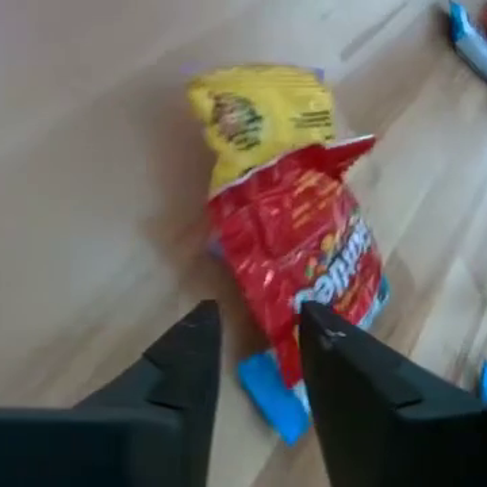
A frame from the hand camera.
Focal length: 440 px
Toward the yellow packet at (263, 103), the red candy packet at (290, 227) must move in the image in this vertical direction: up.
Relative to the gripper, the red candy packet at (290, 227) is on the right.
